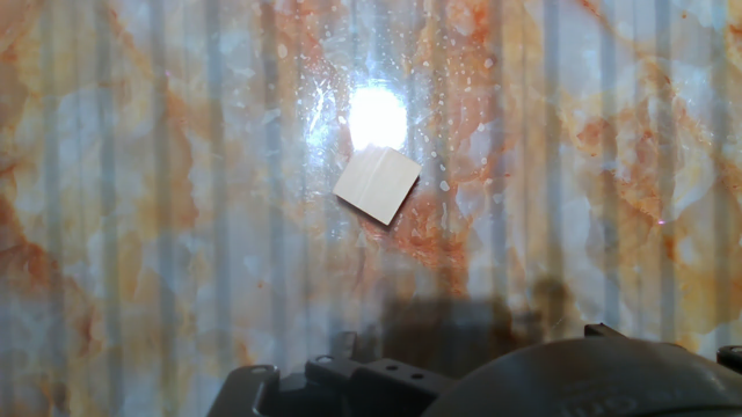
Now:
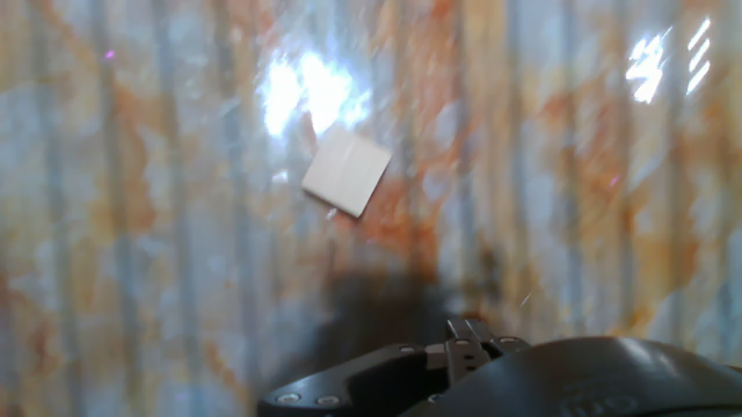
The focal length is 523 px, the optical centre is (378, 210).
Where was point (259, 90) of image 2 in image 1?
[300, 102]
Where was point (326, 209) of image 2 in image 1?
[358, 217]
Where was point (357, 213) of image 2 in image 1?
[386, 223]
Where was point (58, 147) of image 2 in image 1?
[115, 147]
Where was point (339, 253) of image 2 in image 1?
[368, 261]
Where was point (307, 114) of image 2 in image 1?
[345, 125]
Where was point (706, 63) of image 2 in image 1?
out of view
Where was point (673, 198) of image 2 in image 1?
[718, 228]
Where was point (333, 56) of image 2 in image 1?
[372, 74]
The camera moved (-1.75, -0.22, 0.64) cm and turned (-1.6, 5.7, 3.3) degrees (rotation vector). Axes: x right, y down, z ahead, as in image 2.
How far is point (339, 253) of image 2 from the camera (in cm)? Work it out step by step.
Same point in image 1: (368, 261)
Lens distortion: small
With the camera's turn undone = (368, 261) rotated by (1.6, -5.7, -3.3) degrees = (318, 249)
Shift in x = 318 - 339 = -21 px
Pixels from centre = 318 - 378 = -60 px
Depth = (focal length * move right - pixels from centre * move ahead) / shift = (523 * (-1.75) - (-60) * 0.64) / (-21) = (-915.25 - (-38.4)) / (-21) = -876.85 / (-21) = 41.8 cm
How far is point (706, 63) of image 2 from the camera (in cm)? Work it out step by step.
Same point in image 1: out of view, so can't triangulate
Estimated depth ~ 43.8 cm
